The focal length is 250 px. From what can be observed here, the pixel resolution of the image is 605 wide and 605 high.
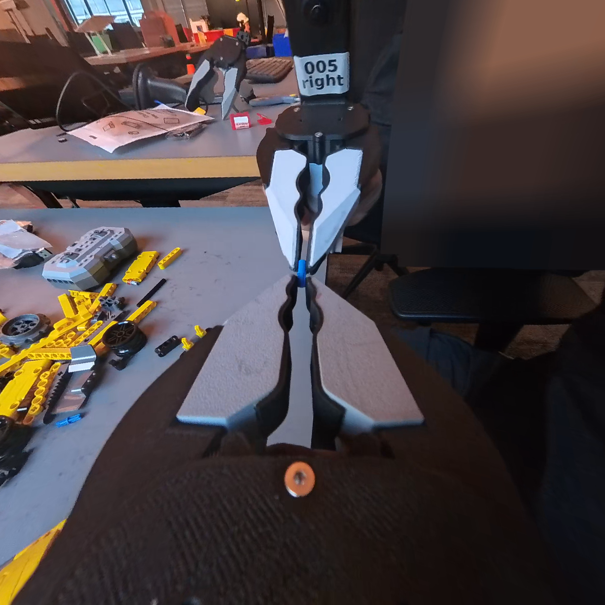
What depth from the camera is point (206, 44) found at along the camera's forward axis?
3621 millimetres

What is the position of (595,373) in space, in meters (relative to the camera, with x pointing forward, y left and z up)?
(0.159, -0.184, -0.045)

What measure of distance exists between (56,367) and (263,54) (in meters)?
2.665

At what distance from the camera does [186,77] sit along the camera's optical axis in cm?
79.8

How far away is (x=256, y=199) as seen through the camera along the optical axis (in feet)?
5.785

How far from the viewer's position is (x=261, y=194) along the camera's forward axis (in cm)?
186.4

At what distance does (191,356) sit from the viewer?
0.082 metres

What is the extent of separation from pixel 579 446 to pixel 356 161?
0.220 meters

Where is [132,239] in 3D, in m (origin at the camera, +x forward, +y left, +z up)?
(0.351, 0.236, 0.087)

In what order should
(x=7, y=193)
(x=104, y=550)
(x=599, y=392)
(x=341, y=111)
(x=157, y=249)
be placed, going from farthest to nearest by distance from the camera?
(x=7, y=193)
(x=157, y=249)
(x=341, y=111)
(x=599, y=392)
(x=104, y=550)

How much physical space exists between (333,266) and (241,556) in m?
1.321

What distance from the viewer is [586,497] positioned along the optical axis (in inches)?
5.26

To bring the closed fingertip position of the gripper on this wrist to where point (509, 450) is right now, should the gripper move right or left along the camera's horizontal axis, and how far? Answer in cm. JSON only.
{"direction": "right", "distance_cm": 14.8}

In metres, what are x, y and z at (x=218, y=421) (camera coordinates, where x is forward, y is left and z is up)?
(0.064, 0.021, -0.030)

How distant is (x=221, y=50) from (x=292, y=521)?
75.9 centimetres

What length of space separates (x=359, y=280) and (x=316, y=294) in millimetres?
1006

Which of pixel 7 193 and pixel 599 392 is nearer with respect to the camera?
pixel 599 392

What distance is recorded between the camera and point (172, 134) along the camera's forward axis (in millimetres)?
456

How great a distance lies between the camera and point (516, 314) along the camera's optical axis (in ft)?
0.957

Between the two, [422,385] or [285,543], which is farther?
[422,385]

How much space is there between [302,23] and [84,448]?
33.2 centimetres

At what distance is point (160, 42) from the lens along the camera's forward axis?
9.497ft

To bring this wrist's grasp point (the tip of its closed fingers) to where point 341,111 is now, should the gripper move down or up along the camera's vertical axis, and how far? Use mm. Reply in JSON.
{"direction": "up", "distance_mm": 136}

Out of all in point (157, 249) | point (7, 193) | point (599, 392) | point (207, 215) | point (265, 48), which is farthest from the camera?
point (7, 193)

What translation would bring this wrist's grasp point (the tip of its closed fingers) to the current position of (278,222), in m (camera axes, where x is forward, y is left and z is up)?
(0.009, 0.015, 0.035)

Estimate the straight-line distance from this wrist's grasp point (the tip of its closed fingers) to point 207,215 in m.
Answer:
0.348

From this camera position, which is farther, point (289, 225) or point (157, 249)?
point (157, 249)
